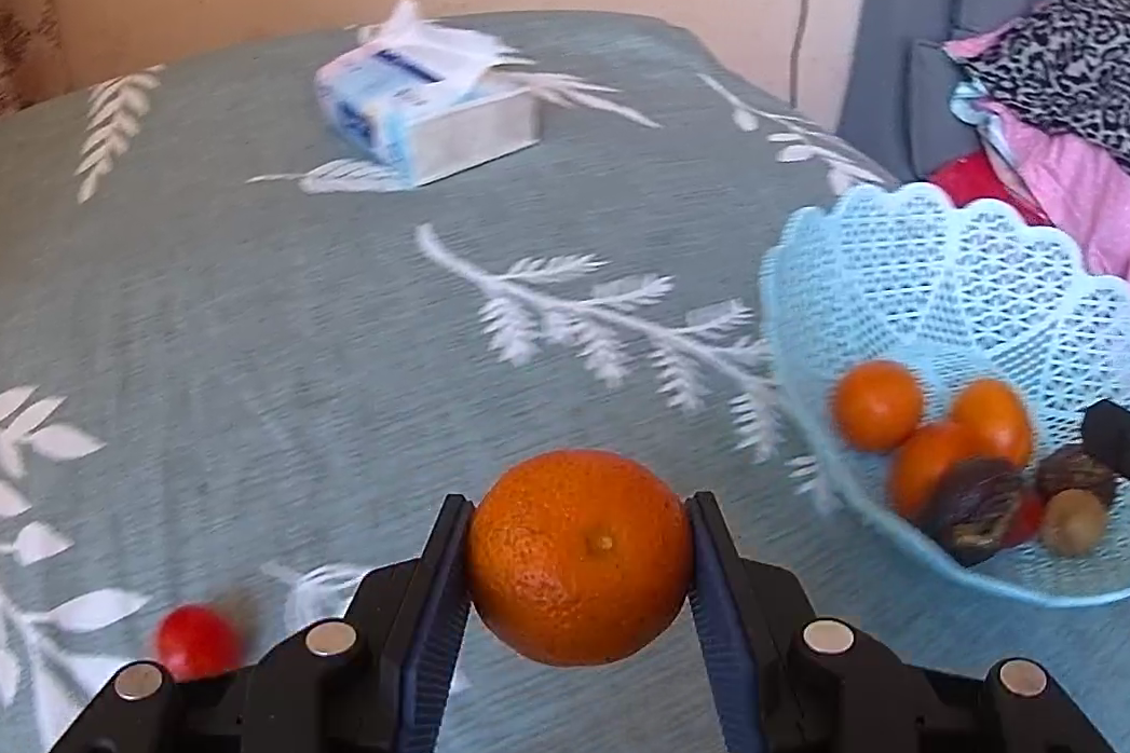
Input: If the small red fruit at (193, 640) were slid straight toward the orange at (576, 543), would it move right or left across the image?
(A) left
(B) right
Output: (B) right
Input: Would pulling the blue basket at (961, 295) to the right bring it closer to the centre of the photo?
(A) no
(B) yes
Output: (A) no
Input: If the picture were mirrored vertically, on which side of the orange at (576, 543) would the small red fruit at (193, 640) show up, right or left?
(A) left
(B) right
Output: (A) left
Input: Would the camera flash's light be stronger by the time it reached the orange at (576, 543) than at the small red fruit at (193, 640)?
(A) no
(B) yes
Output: (B) yes
